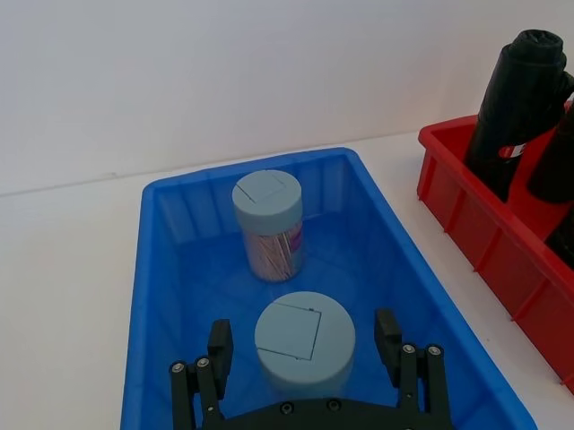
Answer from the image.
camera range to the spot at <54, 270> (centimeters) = 30.8
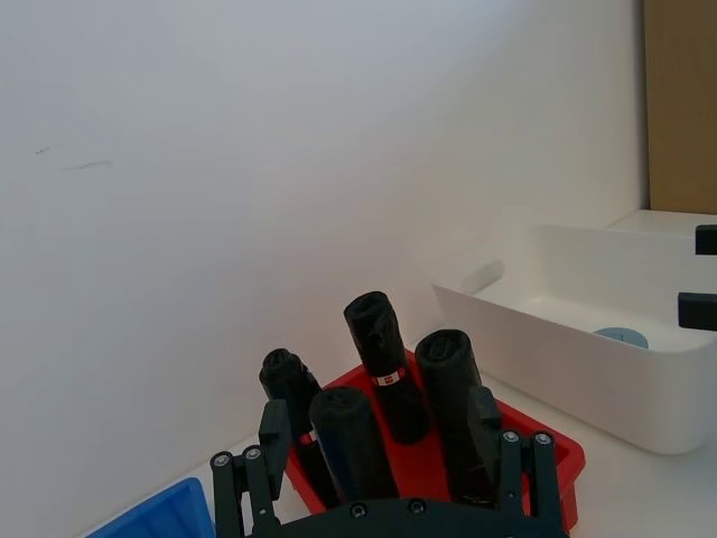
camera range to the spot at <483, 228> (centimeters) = 66.3
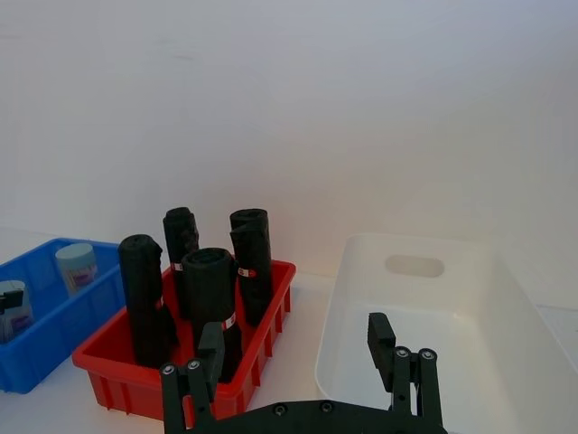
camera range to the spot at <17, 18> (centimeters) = 60.1
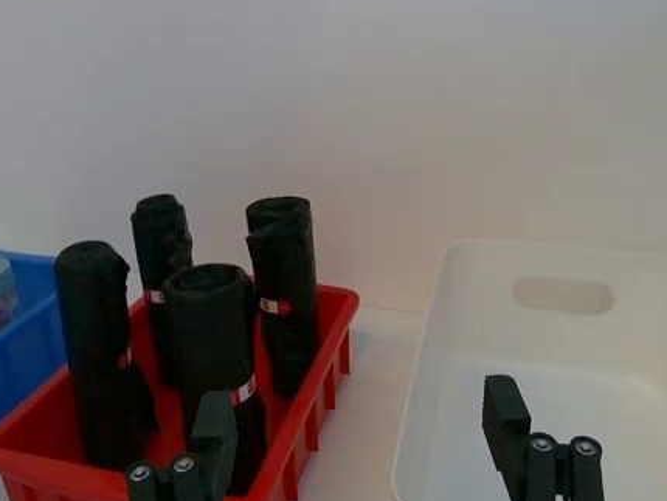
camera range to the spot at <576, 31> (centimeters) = 46.7
